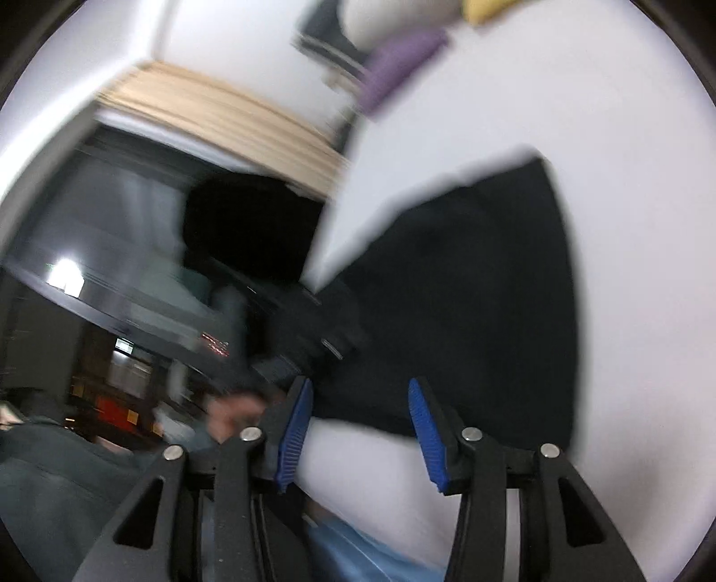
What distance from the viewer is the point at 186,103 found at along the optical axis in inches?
51.79

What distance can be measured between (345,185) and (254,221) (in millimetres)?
697

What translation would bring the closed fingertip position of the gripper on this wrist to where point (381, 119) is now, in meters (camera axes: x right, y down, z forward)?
(0.072, -0.622, 0.588)

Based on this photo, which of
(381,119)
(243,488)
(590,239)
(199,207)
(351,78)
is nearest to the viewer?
(243,488)

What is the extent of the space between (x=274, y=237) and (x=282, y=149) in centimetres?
90.2

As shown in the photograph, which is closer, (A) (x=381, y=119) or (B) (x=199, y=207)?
(A) (x=381, y=119)

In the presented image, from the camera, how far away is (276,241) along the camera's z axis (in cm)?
126.0

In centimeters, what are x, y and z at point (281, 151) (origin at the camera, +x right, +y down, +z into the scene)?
(-53.7, -109.3, 167.8)

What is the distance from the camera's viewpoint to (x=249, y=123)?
5.180 feet

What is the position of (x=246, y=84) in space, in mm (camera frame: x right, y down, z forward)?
(-928, -1857, 1611)

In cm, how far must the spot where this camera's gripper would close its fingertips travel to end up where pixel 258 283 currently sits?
125.8

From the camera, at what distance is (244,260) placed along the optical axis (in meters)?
1.23

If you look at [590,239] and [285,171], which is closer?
[590,239]

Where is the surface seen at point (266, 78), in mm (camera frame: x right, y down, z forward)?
(-737, -1856, 1576)

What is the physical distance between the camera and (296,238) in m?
1.30

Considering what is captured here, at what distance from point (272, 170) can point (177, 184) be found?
2.283 ft

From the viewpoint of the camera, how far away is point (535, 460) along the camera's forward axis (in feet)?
0.20

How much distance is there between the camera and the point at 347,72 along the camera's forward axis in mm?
1478

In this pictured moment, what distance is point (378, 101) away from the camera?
0.73 meters

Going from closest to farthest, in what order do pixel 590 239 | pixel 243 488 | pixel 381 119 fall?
pixel 243 488 → pixel 590 239 → pixel 381 119

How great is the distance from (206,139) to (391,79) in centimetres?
140.8

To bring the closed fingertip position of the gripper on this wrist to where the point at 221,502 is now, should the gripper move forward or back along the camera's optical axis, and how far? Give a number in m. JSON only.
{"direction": "back", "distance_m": 0.079}

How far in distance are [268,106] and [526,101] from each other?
2218mm

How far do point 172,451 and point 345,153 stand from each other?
2.17m

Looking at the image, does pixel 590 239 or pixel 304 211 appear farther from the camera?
pixel 304 211

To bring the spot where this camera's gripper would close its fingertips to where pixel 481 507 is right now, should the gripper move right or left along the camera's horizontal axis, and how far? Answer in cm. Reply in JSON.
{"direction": "right", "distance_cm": 2.8}

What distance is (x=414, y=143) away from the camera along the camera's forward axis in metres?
0.44
